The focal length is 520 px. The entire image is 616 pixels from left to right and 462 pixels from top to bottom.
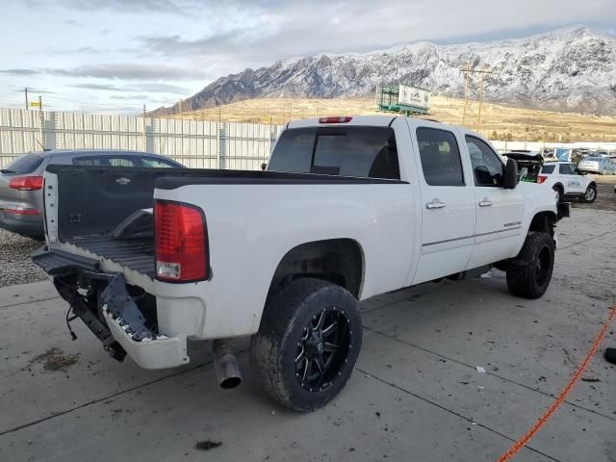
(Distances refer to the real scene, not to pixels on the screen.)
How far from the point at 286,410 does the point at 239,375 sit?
65 centimetres

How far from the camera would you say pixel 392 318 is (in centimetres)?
538

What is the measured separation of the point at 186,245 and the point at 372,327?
114 inches

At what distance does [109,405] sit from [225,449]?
0.97m

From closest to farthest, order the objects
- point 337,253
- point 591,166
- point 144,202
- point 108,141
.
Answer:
point 337,253, point 144,202, point 108,141, point 591,166

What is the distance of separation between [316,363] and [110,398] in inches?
56.8

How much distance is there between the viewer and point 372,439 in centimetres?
314

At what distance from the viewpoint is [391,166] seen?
13.8 ft

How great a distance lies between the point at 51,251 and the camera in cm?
379

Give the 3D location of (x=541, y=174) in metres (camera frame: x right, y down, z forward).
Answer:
(8.41, -2.03, 18.61)

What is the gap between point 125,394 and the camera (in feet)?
11.9

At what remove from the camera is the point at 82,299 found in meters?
3.39

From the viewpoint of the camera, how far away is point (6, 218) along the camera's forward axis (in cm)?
712

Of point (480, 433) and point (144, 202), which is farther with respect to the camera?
point (144, 202)

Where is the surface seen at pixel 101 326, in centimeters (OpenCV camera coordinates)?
(-127, 59, 317)

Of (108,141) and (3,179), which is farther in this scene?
(108,141)

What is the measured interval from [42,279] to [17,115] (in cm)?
1198

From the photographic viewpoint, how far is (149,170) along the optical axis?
4262 mm

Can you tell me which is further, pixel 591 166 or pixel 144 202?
pixel 591 166

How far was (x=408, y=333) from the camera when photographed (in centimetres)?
495

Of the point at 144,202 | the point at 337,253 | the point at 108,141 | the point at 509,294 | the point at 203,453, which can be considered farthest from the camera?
the point at 108,141

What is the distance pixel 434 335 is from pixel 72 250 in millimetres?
3257

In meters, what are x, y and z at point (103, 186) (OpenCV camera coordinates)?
(-1.58, -0.35, 4.00)
